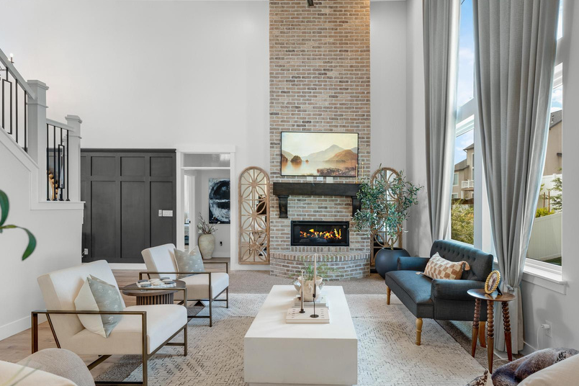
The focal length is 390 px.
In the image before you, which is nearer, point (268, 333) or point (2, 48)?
point (268, 333)

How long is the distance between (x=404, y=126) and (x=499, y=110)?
383 centimetres

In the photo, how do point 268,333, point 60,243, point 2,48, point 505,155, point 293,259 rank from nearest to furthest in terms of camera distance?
point 268,333 → point 505,155 → point 60,243 → point 293,259 → point 2,48

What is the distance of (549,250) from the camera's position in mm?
3057

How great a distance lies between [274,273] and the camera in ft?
22.2

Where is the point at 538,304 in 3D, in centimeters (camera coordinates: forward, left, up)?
(295, -198, -88)

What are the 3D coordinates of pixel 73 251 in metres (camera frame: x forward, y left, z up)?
(4.64, 2.46, -0.68)

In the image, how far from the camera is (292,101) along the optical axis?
7.00m

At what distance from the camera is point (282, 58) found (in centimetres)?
703

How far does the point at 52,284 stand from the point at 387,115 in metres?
6.02

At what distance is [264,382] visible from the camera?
8.71ft

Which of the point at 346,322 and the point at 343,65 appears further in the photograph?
the point at 343,65

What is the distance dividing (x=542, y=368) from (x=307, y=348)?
4.99 ft

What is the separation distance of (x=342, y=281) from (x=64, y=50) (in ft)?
21.8

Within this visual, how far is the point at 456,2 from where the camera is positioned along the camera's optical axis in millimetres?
4750

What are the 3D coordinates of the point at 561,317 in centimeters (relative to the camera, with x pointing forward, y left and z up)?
(267, -197, -90)

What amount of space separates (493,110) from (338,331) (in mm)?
2353

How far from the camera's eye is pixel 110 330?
8.55 ft

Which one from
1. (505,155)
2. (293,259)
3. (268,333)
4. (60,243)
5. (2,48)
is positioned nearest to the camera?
(268,333)

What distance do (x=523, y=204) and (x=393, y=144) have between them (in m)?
4.25

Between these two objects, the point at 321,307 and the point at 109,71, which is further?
the point at 109,71

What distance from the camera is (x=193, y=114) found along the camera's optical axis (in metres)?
7.48

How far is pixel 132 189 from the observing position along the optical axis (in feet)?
24.6
